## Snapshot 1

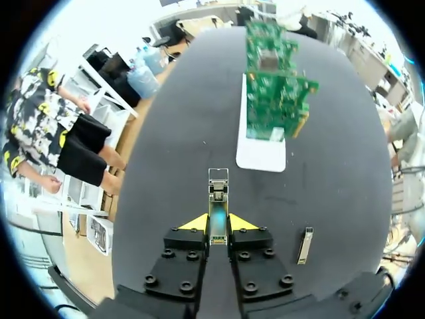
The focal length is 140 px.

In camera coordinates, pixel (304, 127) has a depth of 22.3 centimetres.
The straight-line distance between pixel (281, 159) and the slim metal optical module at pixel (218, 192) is 15.6 centimetres.
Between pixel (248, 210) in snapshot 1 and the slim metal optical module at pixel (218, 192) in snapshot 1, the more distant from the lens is pixel (248, 210) in snapshot 1.
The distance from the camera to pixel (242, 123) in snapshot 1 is 24.3 centimetres.
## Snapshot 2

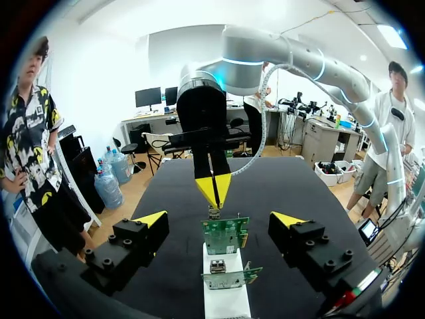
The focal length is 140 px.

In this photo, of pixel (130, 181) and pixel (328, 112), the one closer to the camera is pixel (130, 181).
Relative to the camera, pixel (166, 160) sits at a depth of 62.8 centimetres.
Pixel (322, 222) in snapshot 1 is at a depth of 16.9 centimetres.
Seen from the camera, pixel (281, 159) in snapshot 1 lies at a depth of 21.1 centimetres.
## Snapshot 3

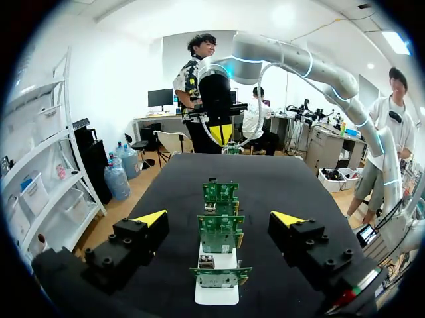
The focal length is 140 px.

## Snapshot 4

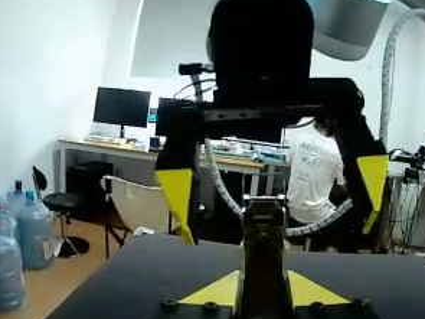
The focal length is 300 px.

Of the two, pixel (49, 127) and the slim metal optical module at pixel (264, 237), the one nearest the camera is the slim metal optical module at pixel (264, 237).
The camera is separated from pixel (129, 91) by 278.1 centimetres.
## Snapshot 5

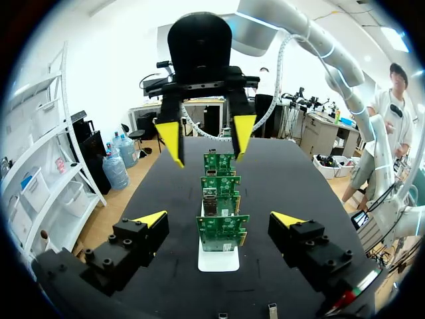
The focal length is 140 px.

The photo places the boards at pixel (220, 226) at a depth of 16.9 centimetres.
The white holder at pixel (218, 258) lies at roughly 23.1 centimetres from the camera.
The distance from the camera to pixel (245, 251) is 24.6 centimetres.
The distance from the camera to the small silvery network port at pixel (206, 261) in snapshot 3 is 11.8 centimetres.
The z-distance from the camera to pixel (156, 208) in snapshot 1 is 22.1 centimetres.
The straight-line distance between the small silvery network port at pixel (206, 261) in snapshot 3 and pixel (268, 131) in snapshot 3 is 221.2 centimetres.
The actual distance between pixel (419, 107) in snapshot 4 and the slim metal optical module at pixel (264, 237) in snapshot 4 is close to 314.4 centimetres.
